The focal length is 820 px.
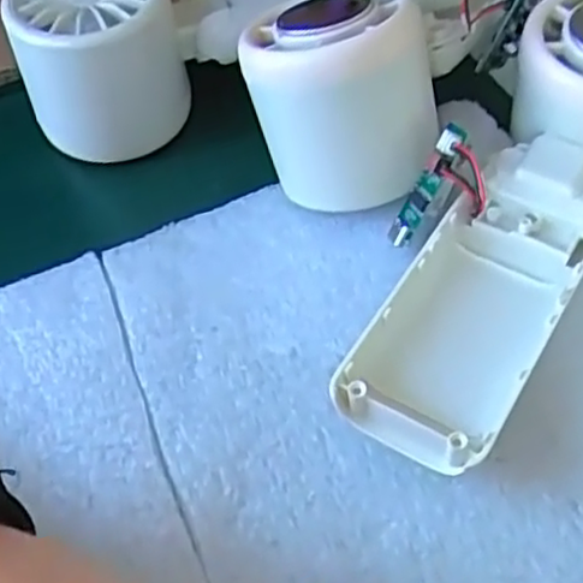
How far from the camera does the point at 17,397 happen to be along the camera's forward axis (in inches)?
9.45

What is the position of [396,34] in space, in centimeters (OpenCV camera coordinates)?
(2.9, -7.2, 22.7)

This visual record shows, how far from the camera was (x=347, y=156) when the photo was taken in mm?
258

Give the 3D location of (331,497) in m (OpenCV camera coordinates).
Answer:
(0.010, 0.054, 0.217)

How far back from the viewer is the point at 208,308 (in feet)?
0.82

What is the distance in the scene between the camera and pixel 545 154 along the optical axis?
24.6 cm

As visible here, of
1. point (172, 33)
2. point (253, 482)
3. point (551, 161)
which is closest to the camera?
point (253, 482)

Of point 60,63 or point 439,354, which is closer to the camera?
point 439,354

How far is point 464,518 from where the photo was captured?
8.24 inches

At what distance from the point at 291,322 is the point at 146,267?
0.170 feet

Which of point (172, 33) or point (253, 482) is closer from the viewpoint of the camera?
point (253, 482)

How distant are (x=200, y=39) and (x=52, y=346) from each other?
0.12 metres

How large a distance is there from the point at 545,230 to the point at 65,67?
0.529ft

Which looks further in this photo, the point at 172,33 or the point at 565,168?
the point at 172,33

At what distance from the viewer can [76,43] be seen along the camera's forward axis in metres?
0.26

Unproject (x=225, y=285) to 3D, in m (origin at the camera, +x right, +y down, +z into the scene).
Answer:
(-0.020, -0.002, 0.254)

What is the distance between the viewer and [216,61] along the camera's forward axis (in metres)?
0.30

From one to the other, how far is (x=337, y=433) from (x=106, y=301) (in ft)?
0.27

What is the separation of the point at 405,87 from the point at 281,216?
0.06 meters

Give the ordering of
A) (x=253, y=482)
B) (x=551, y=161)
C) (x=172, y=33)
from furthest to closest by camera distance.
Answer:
1. (x=172, y=33)
2. (x=551, y=161)
3. (x=253, y=482)

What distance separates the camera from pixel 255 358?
240 mm

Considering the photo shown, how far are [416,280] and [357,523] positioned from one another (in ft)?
0.22

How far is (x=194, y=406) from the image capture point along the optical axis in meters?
0.23
